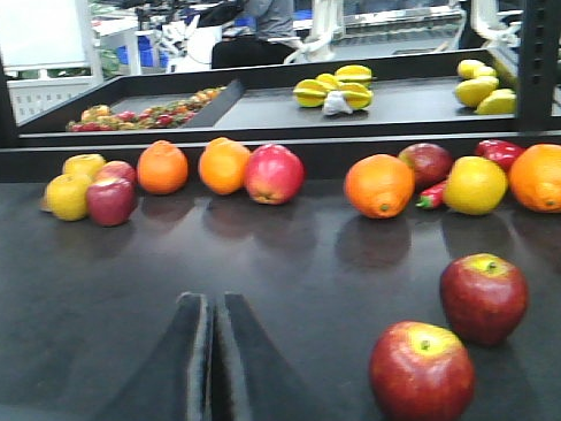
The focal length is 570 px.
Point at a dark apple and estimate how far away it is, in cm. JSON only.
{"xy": [421, 367], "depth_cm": 40.6}
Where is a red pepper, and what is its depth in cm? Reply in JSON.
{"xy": [431, 197], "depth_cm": 81.5}
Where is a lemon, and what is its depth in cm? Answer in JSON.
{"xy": [477, 183], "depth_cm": 75.7}
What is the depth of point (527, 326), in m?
0.552
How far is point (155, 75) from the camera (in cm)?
185.9
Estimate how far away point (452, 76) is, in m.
1.623
